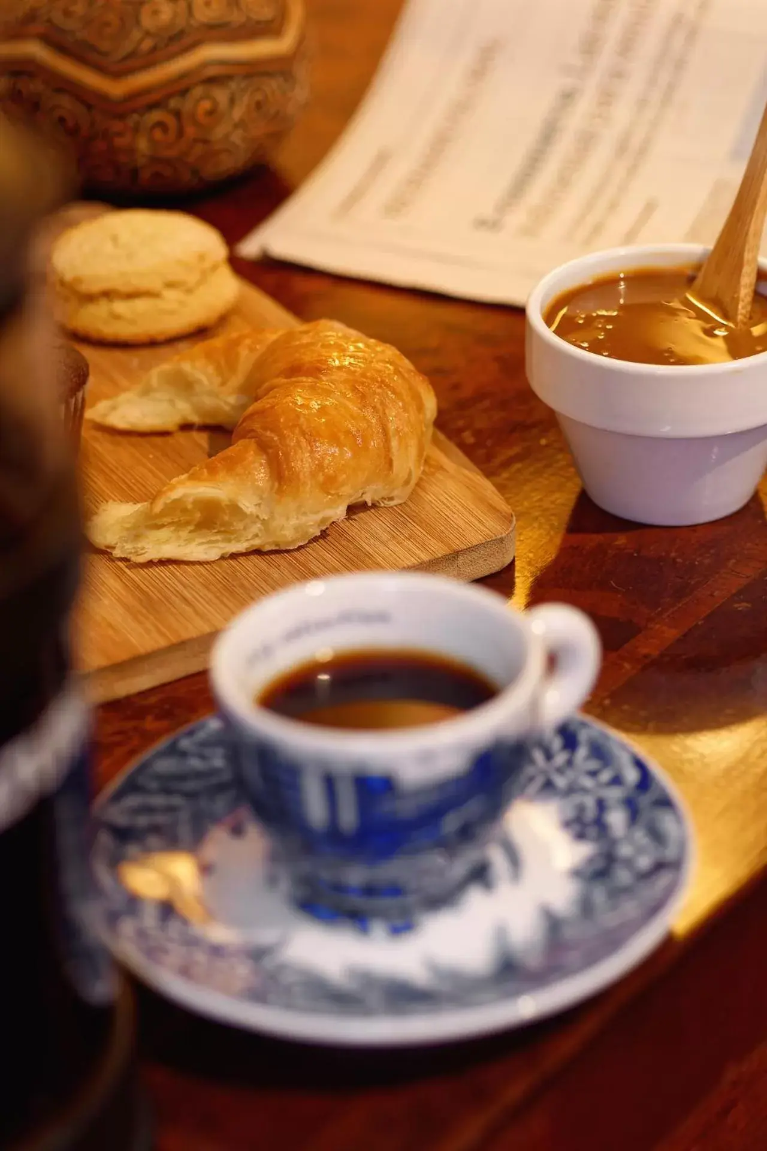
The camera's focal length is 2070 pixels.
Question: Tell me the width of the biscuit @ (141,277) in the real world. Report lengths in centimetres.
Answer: 6.9

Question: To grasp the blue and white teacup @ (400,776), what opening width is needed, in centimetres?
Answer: 7.6

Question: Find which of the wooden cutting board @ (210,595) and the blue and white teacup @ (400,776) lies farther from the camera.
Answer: wooden cutting board

